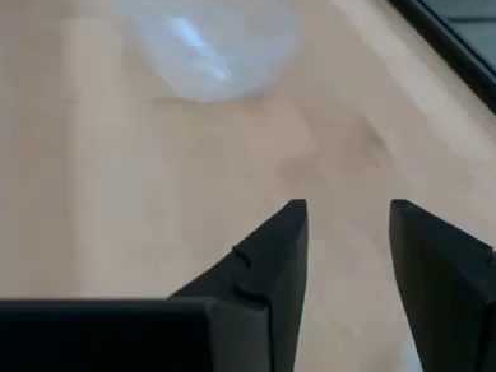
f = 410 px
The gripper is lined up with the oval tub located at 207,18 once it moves 9.4 centimetres to the left and 3.4 centimetres up.
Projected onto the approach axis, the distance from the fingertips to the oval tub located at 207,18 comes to 25.7 centimetres.
